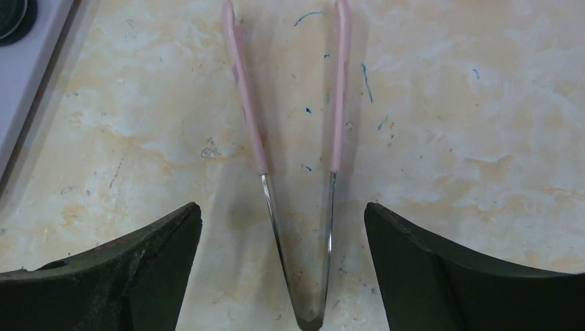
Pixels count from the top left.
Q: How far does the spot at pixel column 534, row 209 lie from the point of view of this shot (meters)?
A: The depth is 0.170 m.
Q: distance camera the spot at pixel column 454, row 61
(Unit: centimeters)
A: Depth: 17.9 cm.
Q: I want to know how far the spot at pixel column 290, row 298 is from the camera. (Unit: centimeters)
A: Looks like 16.6 cm.
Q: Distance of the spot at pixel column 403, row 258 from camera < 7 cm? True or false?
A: false
